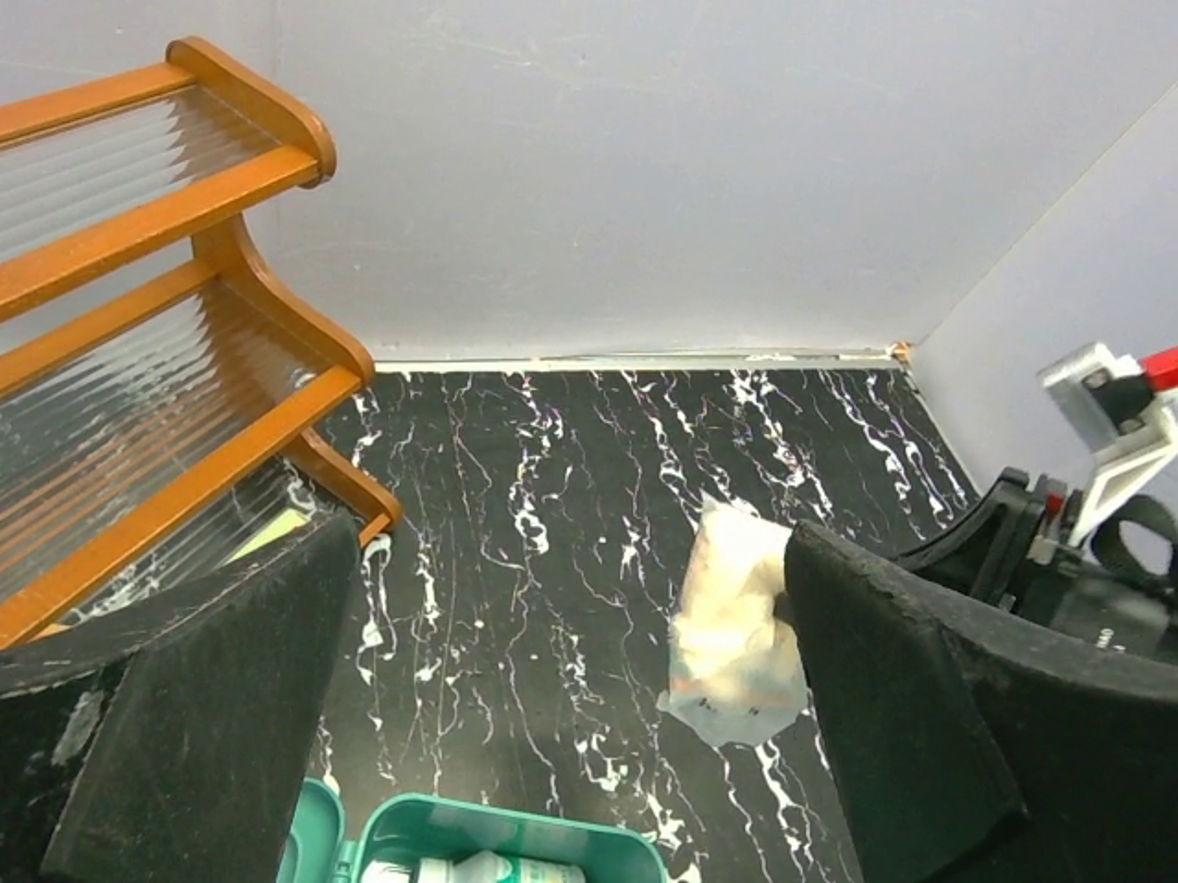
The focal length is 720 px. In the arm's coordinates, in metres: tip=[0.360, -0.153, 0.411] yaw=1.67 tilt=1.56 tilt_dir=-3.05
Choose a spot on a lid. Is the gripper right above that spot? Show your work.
Lid: at (317, 828)
Where the gripper would land: (388, 842)
Offset right in the image ≈ -0.039 m
Offset up in the image ≈ -0.003 m
Image right, in the arm's axes = (cos(yaw), sin(yaw)) = (cos(1.67), sin(1.67)) = (-0.099, 0.995)
Image up, in the arm's axes = (-sin(yaw), cos(yaw)) = (-0.995, -0.099)
Move = offset right × image right + offset up × image up = -0.039 × (-0.099, 0.995) + (-0.003) × (-0.995, -0.099) = (0.007, -0.039) m
New position = tip + move = (0.360, -0.153) + (0.007, -0.039) = (0.367, -0.192) m
Distance to move = √(0.007² + (-0.039)²) = 0.040 m
Lined up (within 0.02 m)? 0.040 ≥ 0.02, so no
